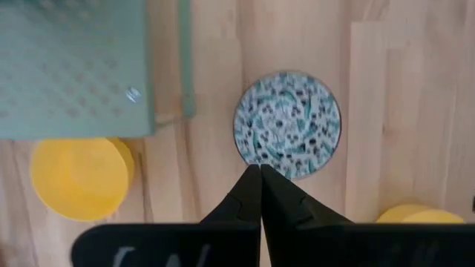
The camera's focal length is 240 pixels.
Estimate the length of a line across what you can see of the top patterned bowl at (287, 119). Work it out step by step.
Real size ~ 11.8 cm
Edge pixels: (238, 104), (338, 141)
Apparent size = sqrt((338 - 238)**2 + (141 - 104)**2) = 107 px
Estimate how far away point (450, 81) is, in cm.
31.0
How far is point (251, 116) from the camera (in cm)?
29.8
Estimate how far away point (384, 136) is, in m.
0.322
